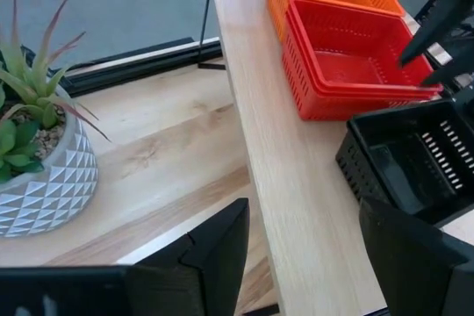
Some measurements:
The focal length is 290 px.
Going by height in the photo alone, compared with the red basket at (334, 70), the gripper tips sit lower.
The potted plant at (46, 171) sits 23.3 cm from the gripper's fingertips.
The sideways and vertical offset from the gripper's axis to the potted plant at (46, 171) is 20.0 cm left and 3.1 cm down.
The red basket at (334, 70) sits 28.2 cm from the gripper's fingertips.
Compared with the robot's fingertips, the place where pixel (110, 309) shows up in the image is lower.
